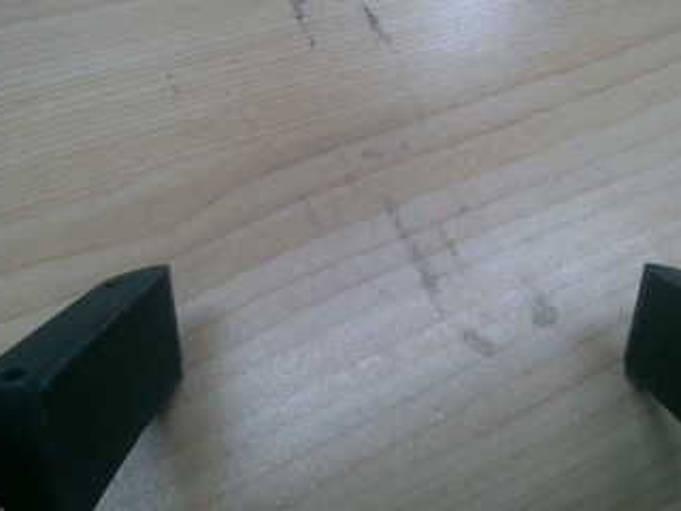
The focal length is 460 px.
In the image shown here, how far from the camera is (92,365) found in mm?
63

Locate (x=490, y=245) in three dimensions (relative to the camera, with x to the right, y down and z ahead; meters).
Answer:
(0.038, -0.002, 0.116)

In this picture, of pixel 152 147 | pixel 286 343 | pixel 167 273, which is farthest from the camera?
pixel 152 147

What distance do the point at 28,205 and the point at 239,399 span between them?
7.8cm

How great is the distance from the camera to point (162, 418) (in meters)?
0.098

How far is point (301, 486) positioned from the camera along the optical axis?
0.094 meters

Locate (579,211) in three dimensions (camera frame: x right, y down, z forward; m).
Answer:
(0.063, -0.011, 0.119)

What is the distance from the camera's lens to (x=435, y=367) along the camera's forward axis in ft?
0.340

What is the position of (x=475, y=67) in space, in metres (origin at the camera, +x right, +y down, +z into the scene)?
(0.042, -0.058, 0.140)

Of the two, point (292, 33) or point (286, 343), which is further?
point (292, 33)

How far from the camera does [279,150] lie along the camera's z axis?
129mm

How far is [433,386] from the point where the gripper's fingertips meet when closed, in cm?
2.6

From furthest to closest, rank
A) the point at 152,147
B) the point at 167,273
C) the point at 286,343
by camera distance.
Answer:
the point at 152,147, the point at 286,343, the point at 167,273

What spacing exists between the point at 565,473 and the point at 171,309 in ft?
0.282

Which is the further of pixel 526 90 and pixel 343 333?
pixel 526 90

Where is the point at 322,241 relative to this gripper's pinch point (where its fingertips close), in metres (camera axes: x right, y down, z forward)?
(-0.018, -0.010, 0.005)

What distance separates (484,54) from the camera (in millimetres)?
143

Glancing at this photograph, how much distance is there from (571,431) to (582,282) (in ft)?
0.117

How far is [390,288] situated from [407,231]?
0.016 meters

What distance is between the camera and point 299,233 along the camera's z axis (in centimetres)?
11.9

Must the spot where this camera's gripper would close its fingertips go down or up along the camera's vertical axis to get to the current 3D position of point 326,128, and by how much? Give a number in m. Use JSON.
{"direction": "up", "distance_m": 0.043}

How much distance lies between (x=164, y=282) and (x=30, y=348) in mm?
25

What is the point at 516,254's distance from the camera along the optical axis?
11.5 cm

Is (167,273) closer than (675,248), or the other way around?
(167,273)

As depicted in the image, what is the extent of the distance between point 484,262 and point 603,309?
3.0 cm

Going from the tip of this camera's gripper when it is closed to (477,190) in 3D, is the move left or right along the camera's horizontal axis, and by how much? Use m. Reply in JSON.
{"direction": "right", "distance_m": 0.023}

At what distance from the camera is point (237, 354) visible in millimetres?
106
